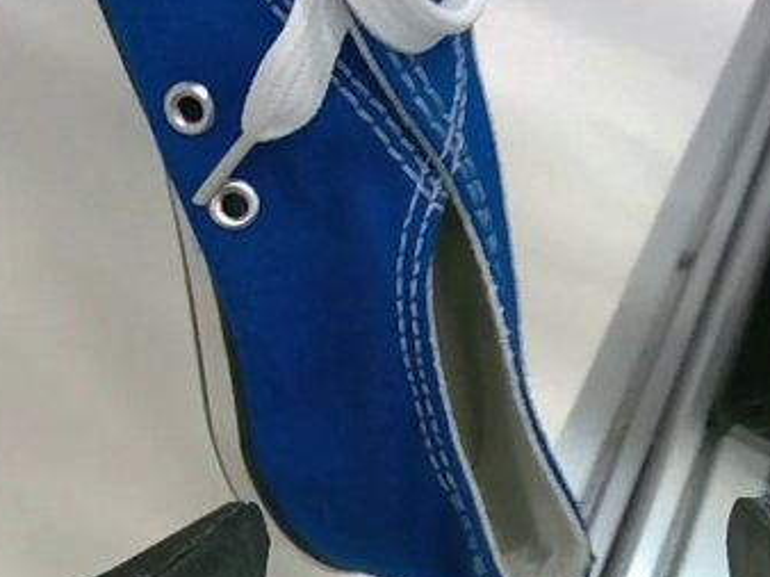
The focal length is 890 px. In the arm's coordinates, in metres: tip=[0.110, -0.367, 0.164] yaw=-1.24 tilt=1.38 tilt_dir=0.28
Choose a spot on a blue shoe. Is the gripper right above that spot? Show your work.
Blue shoe: pixel (290, 3)
Going straight down, the gripper lands at: (477, 549)
Offset right in the picture ≈ -0.043 m
Offset up in the picture ≈ 0.069 m
Picture right, in the arm's axes = (cos(yaw), sin(yaw)) = (cos(-1.24), sin(-1.24)) = (0.325, -0.946)
Picture up, in the arm's axes = (-sin(yaw), cos(yaw)) = (0.946, 0.325)
Move = offset right × picture right + offset up × picture up = -0.043 × (0.325, -0.946) + 0.069 × (0.946, 0.325) = (0.051, 0.063) m
Goal = tip + move = (0.110, -0.367) + (0.051, 0.063) = (0.161, -0.304) m
Length of the move = √(0.051² + 0.063²) = 0.081 m
Lined up (within 0.02 m)? 0.081 ≥ 0.02, so no
